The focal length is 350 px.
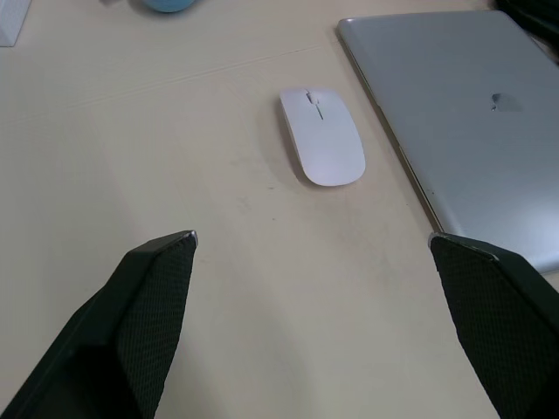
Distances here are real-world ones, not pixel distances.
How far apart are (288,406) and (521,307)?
143mm

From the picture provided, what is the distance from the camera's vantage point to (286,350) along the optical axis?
0.630 feet

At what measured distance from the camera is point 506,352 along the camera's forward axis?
0.07 metres

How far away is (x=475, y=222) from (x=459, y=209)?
14mm

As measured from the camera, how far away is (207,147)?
10.98 inches

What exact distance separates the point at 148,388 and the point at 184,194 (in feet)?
0.64

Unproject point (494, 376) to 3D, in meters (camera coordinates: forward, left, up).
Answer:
(0.072, -0.045, -0.035)

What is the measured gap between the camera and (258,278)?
0.22 metres

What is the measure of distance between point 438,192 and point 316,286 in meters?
0.13

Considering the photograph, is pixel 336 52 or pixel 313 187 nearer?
pixel 313 187

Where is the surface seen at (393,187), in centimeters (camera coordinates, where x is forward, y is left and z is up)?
(26.9, -8.9, 1.7)

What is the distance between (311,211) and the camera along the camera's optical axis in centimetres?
25.0

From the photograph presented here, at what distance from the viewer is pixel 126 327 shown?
0.199 ft

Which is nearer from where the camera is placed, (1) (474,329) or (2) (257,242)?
(1) (474,329)

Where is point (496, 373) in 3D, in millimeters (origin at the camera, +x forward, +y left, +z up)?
(72, -46, -35)

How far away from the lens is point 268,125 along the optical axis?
0.976 ft

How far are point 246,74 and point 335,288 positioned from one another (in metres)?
0.23

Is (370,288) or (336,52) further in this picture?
(336,52)

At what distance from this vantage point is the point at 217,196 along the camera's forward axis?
9.93 inches

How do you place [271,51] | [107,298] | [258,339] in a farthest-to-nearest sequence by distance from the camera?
[271,51] → [258,339] → [107,298]

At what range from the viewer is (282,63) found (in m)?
0.35

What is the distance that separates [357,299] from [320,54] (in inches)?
10.50

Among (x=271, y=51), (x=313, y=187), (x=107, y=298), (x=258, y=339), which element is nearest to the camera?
(x=107, y=298)
